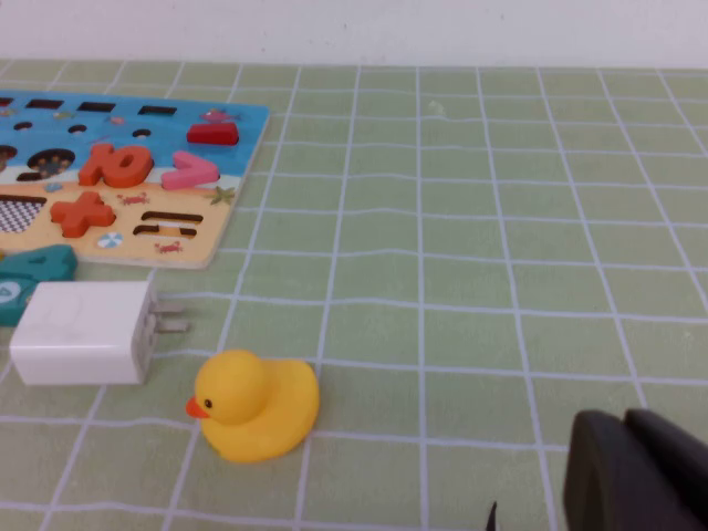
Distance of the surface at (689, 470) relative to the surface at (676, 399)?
25.1 cm
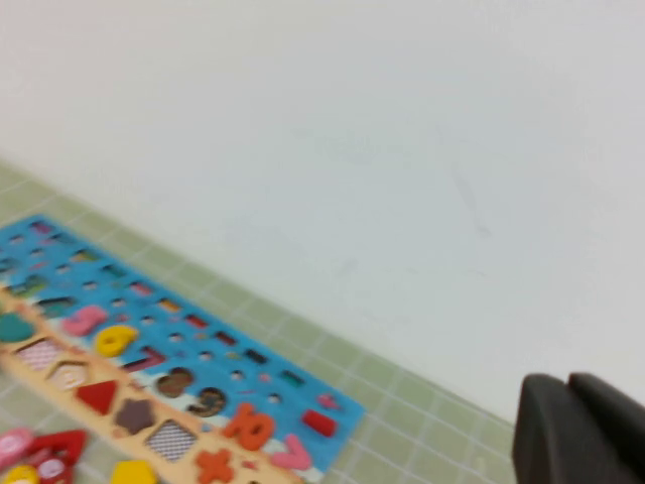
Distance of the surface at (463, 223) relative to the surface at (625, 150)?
15.2 cm
